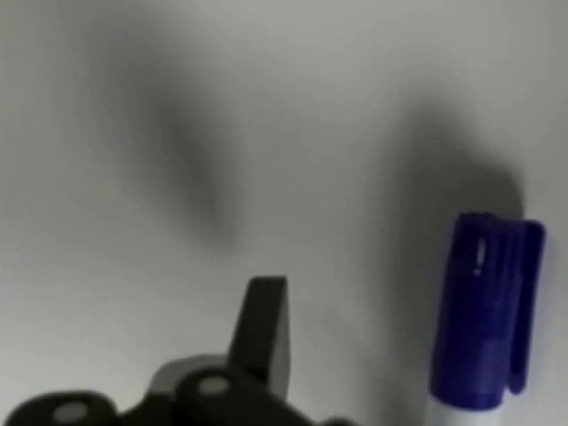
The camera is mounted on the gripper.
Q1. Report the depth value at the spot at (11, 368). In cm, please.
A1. 18.7

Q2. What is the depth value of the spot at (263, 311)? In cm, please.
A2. 14.1

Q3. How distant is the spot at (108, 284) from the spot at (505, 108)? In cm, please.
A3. 9.2

